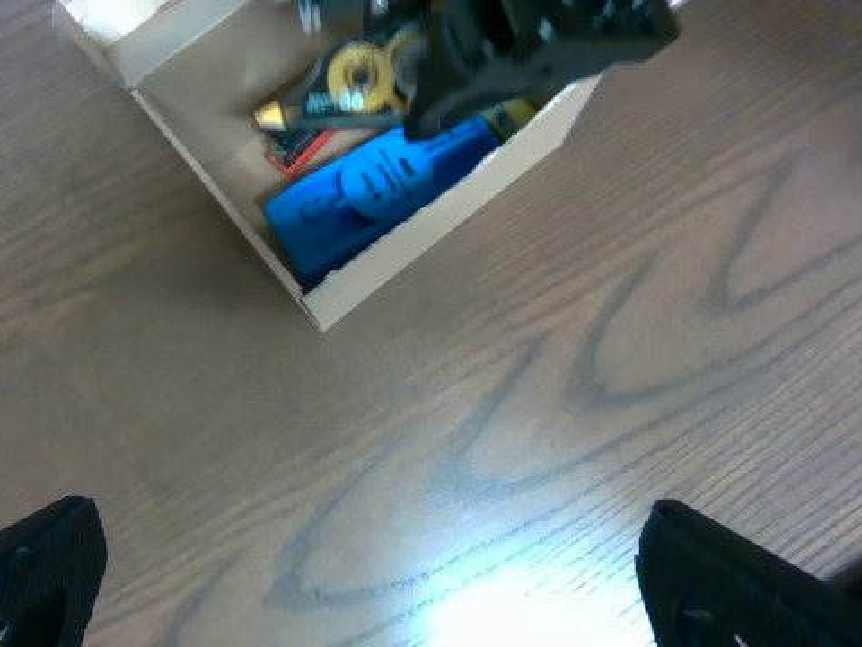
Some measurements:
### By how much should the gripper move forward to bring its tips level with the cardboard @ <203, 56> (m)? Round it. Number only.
0.36

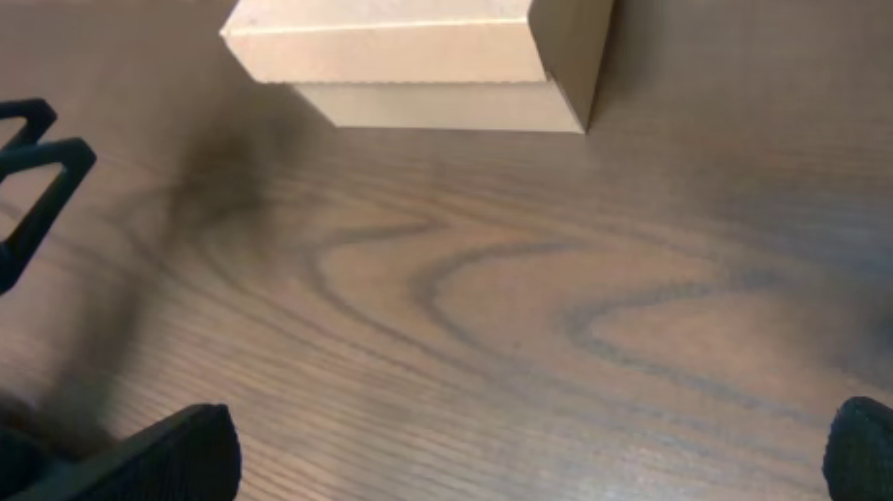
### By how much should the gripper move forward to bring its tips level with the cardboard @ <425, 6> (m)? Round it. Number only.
0.26

